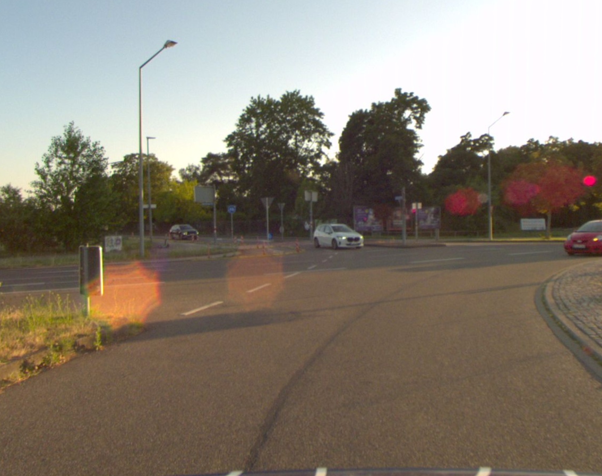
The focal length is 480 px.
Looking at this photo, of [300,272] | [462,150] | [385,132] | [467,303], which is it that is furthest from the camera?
[462,150]

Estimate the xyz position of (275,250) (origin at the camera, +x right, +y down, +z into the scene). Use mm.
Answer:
(-1508, 784, 30453)

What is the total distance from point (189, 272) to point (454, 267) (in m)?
9.45

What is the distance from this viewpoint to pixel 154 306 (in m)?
10.3

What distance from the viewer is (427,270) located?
51.2ft

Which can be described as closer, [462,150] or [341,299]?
[341,299]

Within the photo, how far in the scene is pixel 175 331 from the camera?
25.8 feet

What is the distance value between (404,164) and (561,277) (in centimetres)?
3549

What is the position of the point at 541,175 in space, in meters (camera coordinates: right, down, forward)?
(20.52, -5.31, 40.00)

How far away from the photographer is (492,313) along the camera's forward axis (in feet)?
27.2

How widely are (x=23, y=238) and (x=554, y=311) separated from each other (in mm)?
27265

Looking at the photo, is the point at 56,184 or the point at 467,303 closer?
the point at 467,303

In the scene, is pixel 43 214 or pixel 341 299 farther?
pixel 43 214

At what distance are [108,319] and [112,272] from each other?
37.4 feet

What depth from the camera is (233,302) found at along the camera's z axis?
34.7ft

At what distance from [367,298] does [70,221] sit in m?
24.0

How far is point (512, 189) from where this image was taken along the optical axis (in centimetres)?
7304

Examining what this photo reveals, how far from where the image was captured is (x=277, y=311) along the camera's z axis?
9252 mm

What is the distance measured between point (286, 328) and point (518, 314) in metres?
3.95

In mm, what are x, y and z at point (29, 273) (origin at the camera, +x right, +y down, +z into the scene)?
(-10449, 1360, 19237)

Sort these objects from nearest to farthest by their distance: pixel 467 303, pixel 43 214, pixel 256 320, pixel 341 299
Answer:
1. pixel 256 320
2. pixel 467 303
3. pixel 341 299
4. pixel 43 214

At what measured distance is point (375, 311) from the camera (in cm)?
893

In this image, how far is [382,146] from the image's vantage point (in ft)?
157
